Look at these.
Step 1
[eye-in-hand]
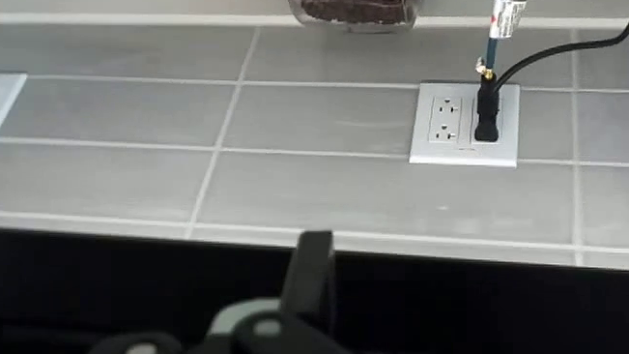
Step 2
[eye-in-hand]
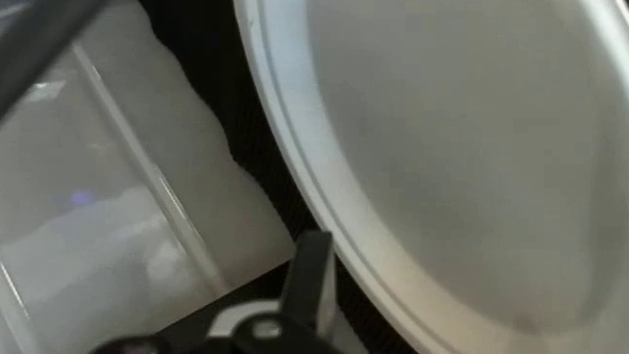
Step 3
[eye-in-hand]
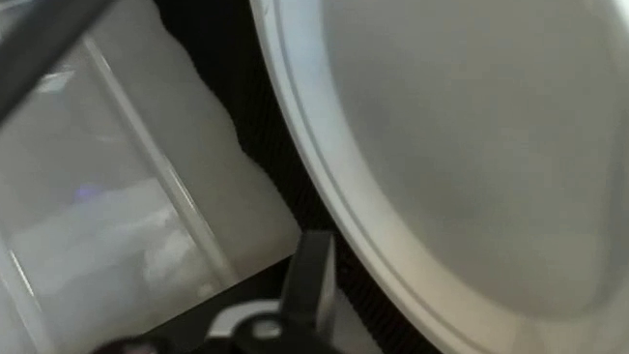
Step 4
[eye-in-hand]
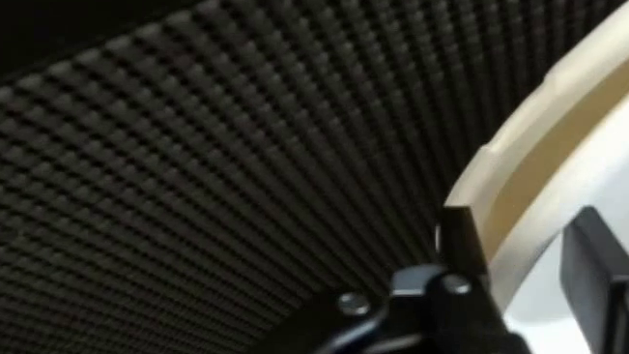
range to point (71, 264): 18.2 centimetres.
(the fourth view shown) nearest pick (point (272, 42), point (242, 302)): Point (272, 42).
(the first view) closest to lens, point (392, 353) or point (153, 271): Point (392, 353).
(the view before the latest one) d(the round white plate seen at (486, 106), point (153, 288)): 27.8 centimetres.
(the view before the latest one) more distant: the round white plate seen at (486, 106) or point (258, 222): Point (258, 222).
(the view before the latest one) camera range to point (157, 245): 44.9 centimetres.
